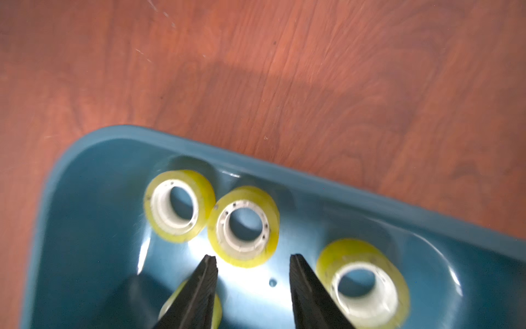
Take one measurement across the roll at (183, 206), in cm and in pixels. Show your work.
Real size ≈ 4.7 cm
Edge pixels: (145, 191), (208, 216)
Apparent size = √((208 − 145)² + (216 − 191)²) = 68 px
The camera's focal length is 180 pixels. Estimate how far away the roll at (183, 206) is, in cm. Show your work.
Depth = focal length × real size / apparent size = 180 × 4.7 / 68 = 12.4 cm
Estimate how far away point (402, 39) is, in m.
0.12
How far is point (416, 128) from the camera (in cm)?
11.8
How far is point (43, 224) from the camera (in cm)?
8.9
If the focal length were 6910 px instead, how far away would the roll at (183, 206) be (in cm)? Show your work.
Depth = focal length × real size / apparent size = 6910 × 4.7 / 68 = 477.6 cm
